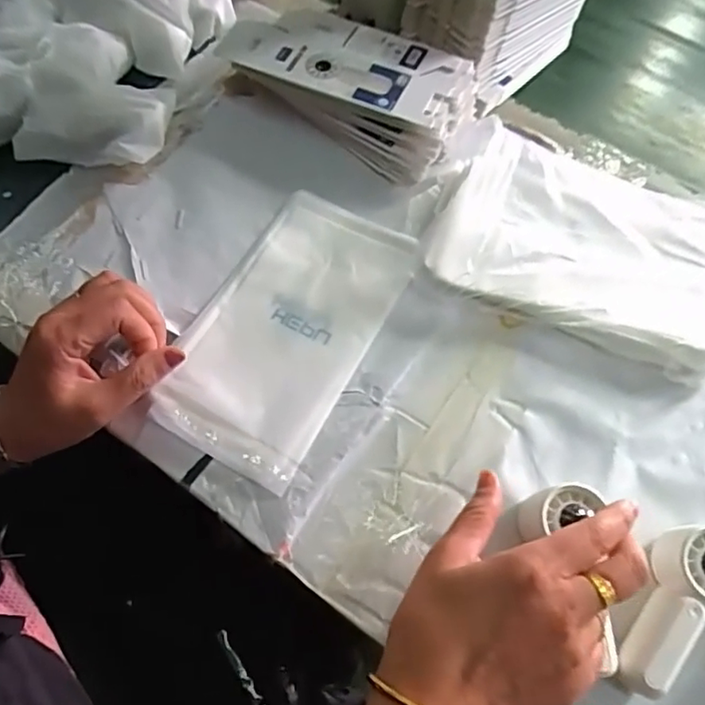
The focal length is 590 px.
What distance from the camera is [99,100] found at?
1.614ft

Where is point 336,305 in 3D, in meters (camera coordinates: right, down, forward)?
(-0.014, -0.035, 0.460)

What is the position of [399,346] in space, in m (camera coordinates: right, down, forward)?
(0.032, -0.003, 0.447)

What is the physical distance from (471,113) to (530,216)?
110 millimetres

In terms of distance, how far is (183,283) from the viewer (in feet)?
1.504

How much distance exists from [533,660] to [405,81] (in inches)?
16.77

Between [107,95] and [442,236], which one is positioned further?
[107,95]

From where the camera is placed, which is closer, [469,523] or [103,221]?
[469,523]

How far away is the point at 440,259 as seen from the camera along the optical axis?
0.454 m

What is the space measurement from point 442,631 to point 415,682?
0.090ft

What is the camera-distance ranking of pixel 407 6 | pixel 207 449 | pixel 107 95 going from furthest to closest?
pixel 407 6, pixel 107 95, pixel 207 449

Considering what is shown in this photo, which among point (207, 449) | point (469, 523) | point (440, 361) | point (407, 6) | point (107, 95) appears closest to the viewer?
point (469, 523)

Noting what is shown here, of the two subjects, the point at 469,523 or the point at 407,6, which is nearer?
the point at 469,523

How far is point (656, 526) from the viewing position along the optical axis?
0.410 metres

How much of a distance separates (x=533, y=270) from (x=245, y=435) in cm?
23.9

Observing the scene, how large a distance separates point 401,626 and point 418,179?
1.140 ft

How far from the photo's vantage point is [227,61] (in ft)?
1.705

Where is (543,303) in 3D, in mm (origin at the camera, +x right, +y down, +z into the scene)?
(135, -34, 451)

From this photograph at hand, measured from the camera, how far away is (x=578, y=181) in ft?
1.654

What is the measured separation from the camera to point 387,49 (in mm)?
521

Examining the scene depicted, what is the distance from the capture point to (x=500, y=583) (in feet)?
0.973

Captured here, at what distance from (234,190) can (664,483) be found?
1.285 ft

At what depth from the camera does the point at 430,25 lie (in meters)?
0.561
